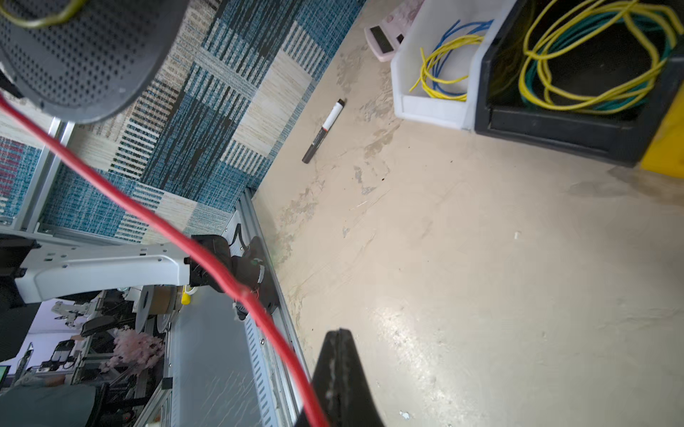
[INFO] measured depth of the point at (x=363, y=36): 534 mm
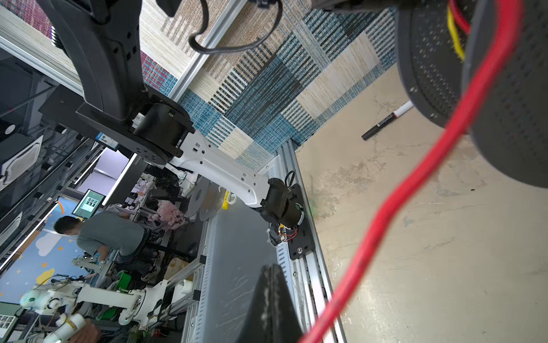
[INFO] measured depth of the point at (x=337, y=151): 535 mm
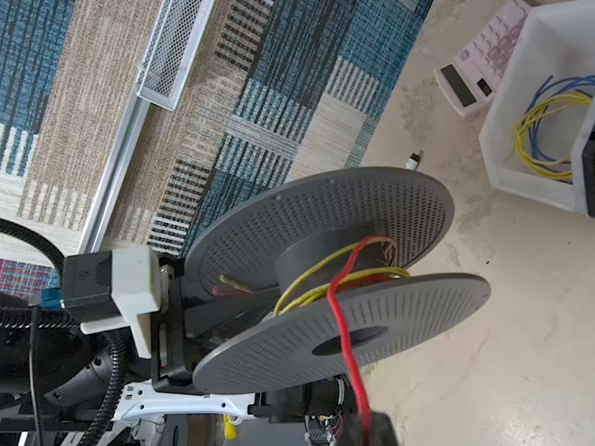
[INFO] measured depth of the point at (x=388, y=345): 278 mm
